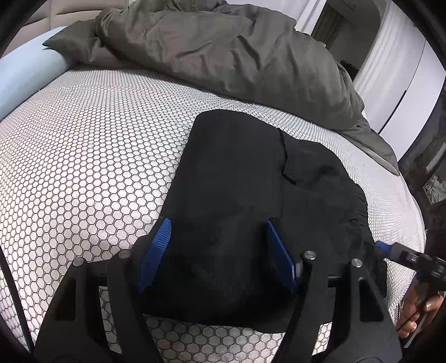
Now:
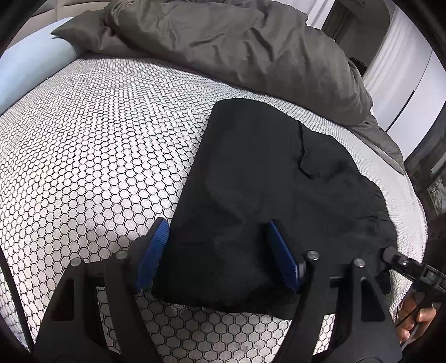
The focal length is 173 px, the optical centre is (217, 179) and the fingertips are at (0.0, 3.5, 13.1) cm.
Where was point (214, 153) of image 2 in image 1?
[195, 166]
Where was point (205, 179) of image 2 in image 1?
[187, 191]
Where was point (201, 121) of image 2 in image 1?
[185, 134]
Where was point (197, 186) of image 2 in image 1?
[178, 201]
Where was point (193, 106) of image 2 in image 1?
[178, 118]
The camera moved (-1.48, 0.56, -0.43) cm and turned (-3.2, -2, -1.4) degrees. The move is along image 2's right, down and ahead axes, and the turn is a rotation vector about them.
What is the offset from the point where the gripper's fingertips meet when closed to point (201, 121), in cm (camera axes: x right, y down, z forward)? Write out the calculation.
Same point in image 1: (185, 134)
Lens distortion: small
With the camera's turn undone = (185, 134) rotated by (3.2, 2, 1.4) degrees = (192, 123)
Disparity in x = 192 - 201 = -9 px, too small to triangulate
Depth ≈ 28.2 cm
Right of the camera ≈ -2.8 cm
Down from the camera ≈ -9.9 cm
From the fingertips = (right, down, depth) - fingertips = (-2.8, -9.9, 28.2) - (0.0, 3.5, 13.1) = (-2.8, -13.4, 15.1) cm
Between the fingers? no
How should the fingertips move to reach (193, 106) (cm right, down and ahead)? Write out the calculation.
Same point in image 1: (178, 118)
Lens distortion: small
With the camera's turn undone = (178, 118) rotated by (3.2, 2, 1.4) degrees = (185, 107)
Disparity in x = 185 - 193 = -8 px, too small to triangulate
Depth ≈ 30.6 cm
Right of the camera ≈ -4.6 cm
Down from the camera ≈ -13.9 cm
From the fingertips = (right, down, depth) - fingertips = (-4.6, -13.9, 30.6) - (0.0, 3.5, 13.1) = (-4.6, -17.4, 17.5) cm
Between the fingers? no
